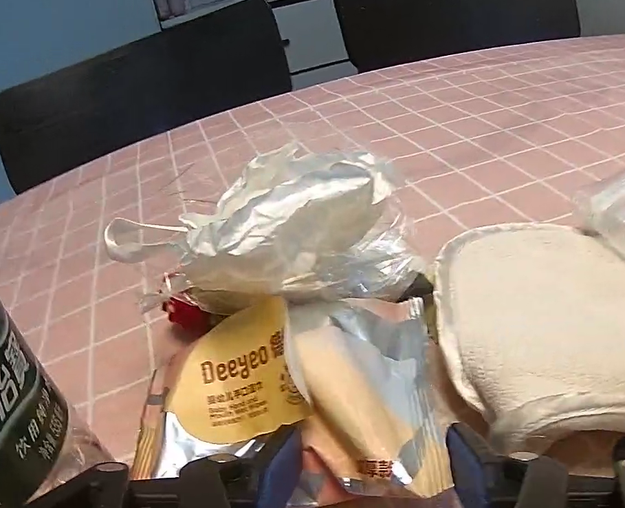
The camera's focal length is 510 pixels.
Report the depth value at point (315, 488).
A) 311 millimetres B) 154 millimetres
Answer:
B
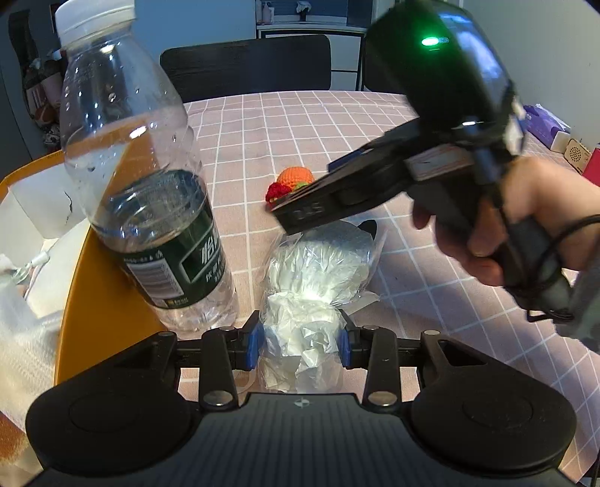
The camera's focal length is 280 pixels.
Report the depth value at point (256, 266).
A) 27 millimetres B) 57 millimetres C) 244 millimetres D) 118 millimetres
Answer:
C
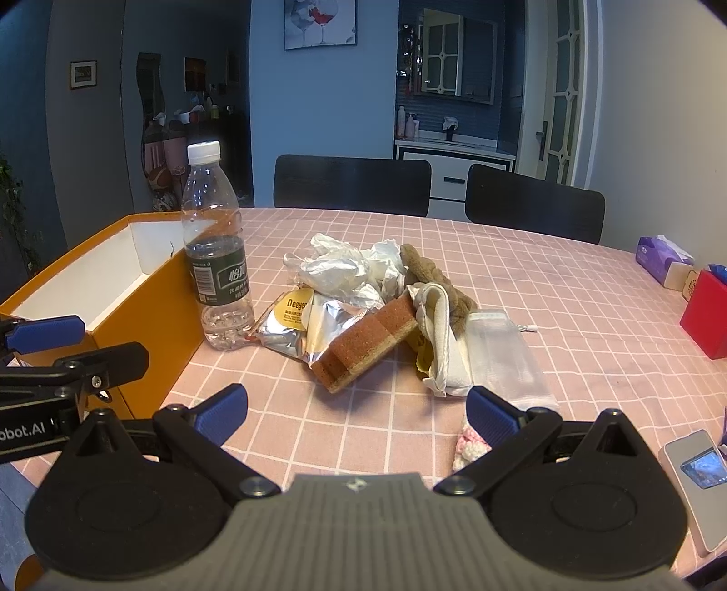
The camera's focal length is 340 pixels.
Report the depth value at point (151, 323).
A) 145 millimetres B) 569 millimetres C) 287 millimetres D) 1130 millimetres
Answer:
C
